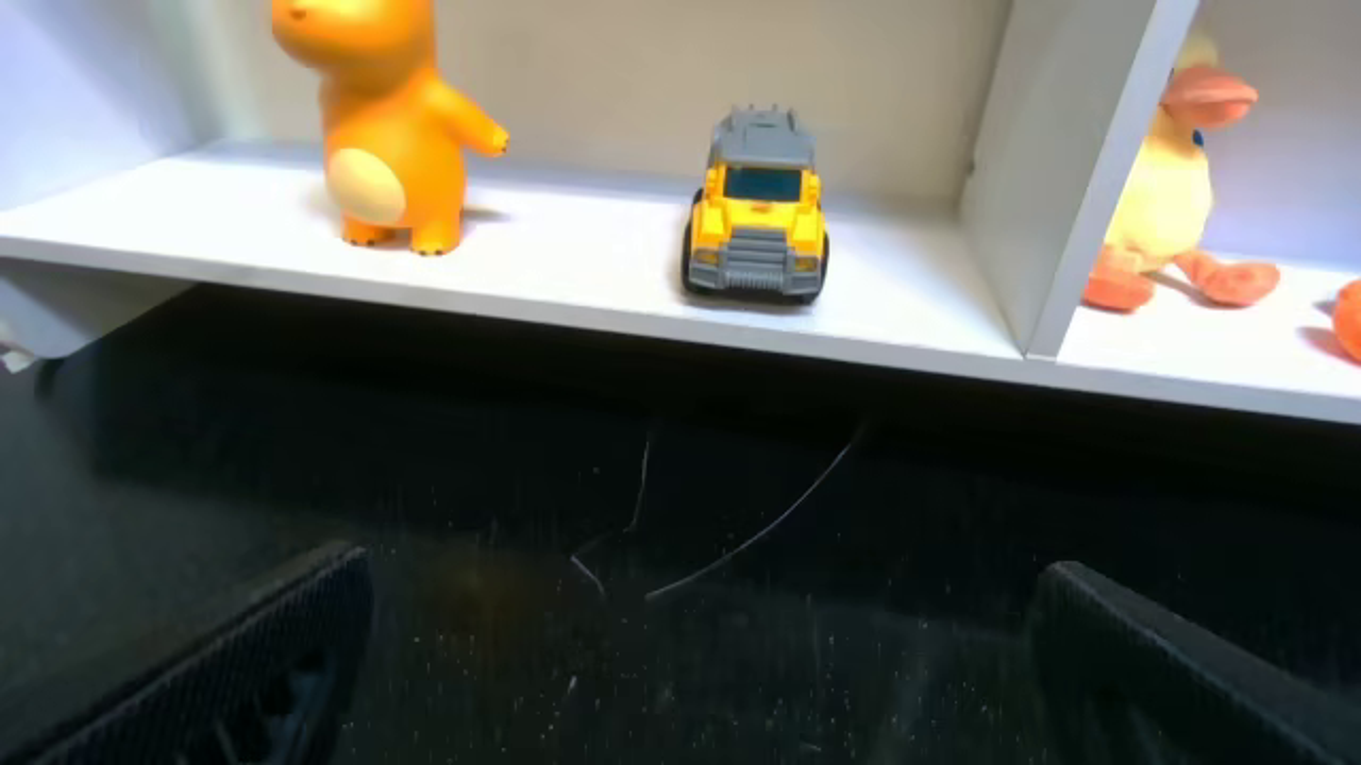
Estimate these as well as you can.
**Question:** After a horizontal flip of the picture, which one should I tell a viewer is the rightmost, the yellow toy truck at (758, 245) or the orange toy at (405, 124)?
**Answer:** the orange toy

**Question:** Does the yellow plush duck at (1164, 205) lie within pixel columns width / 2 to width?
**Answer:** yes

**Question:** Which direction, right or left, would you tug the orange toy at (405, 124) to get it farther from the middle of the image?
**Answer:** left

**Question:** Sweeping a ruler's edge bottom-to-top across the picture, which object does it meet first, the yellow toy truck at (758, 245) or the orange toy at (405, 124)?
**Answer:** the yellow toy truck

**Question:** With the camera looking straight north, which compass direction, west or east, leads from the yellow toy truck at (758, 245) toward the yellow plush duck at (1164, 205)?
**Answer:** east

